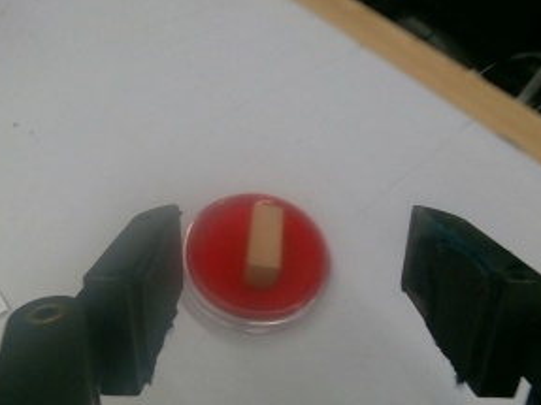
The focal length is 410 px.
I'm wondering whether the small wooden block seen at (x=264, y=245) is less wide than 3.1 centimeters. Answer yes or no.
Yes
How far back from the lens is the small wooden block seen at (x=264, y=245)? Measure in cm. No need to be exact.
It's about 19 centimeters away.
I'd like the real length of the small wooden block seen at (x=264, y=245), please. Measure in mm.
My estimate is 43 millimeters.
